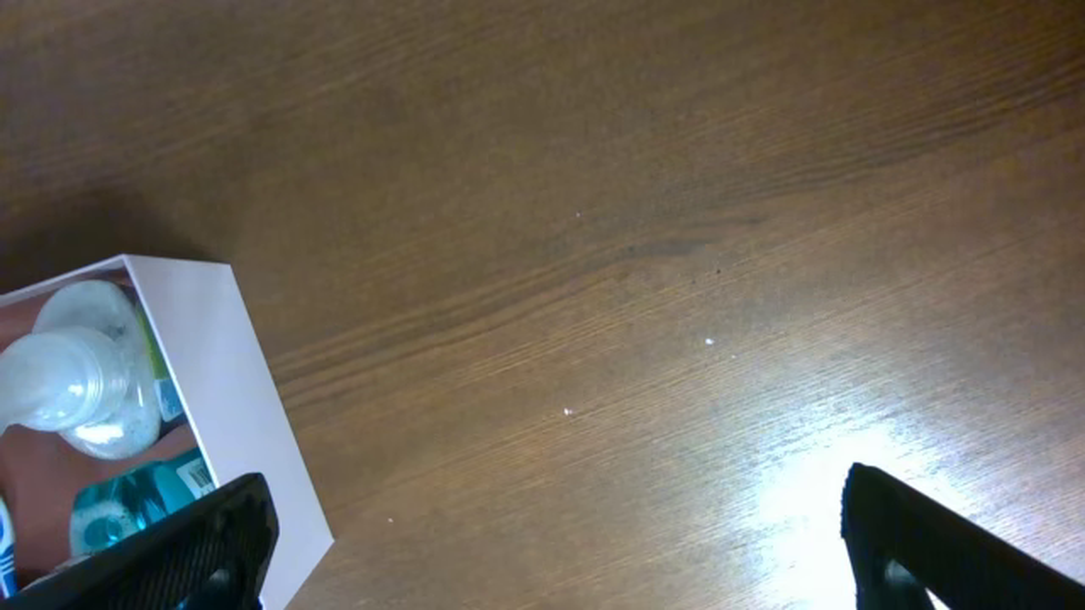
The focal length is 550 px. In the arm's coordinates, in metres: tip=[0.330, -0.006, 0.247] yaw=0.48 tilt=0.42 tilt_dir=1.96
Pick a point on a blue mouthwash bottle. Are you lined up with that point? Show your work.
Blue mouthwash bottle: at (138, 499)
Where the gripper would land: (524, 355)
Gap right in the image ≈ -0.170 m
Gap up in the image ≈ -0.054 m
Image right, in the arm's axes = (cos(yaw), sin(yaw)) = (cos(0.48), sin(0.48)) = (0.887, 0.462)
Image up, in the arm's axes = (-sin(yaw), cos(yaw)) = (-0.462, 0.887)
Move = gap right × image right + gap up × image up = -0.170 × (0.887, 0.462) + (-0.054) × (-0.462, 0.887) = (-0.126, -0.126) m
New position = tip + move = (0.330, -0.006) + (-0.126, -0.126) = (0.204, -0.132) m
Distance to move = √((-0.126)² + (-0.126)²) = 0.178 m
Lined up (within 0.02 m)? 0.178 ≥ 0.02, so no
